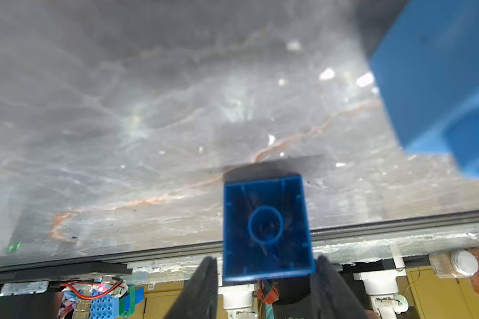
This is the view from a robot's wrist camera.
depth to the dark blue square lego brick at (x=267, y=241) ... 3.1 inches
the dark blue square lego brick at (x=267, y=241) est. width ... 1.2 inches
